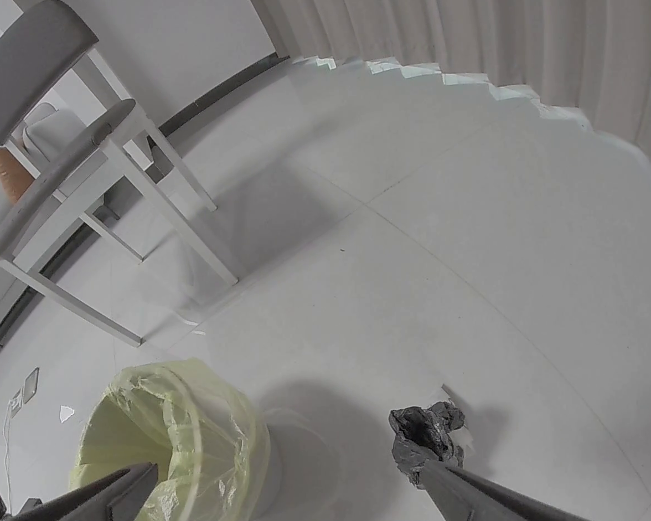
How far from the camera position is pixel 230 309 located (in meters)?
0.632

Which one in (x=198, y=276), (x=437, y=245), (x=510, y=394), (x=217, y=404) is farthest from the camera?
(x=198, y=276)

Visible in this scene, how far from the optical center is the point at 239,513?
7.87 inches

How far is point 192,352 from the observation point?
58.7 centimetres

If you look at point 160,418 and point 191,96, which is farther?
point 191,96

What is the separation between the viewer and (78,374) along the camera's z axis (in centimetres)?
67.3

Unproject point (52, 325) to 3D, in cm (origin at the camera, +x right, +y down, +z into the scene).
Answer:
(-123.9, 23.1, 93.0)

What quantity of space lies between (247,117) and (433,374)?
1.447 metres

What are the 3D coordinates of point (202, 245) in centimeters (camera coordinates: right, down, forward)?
(-26.1, -3.9, 58.8)

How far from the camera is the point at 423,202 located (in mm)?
654

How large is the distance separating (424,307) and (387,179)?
1.243 feet

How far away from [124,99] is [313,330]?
704 millimetres

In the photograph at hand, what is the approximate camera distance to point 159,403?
288 millimetres

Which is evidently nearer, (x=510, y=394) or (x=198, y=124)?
(x=510, y=394)

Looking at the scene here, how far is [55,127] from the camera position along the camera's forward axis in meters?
0.997

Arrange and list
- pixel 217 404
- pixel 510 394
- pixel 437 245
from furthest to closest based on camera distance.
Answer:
pixel 437 245 → pixel 510 394 → pixel 217 404

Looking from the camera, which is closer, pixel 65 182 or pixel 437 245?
pixel 65 182

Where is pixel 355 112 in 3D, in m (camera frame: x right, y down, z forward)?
(0.116, -0.544, 1.039)

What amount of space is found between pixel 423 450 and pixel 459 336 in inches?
10.26

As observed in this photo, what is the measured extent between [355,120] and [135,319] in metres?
0.976

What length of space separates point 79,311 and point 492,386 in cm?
84.7

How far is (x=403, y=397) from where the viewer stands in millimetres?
408

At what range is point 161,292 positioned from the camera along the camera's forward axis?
76.3 centimetres
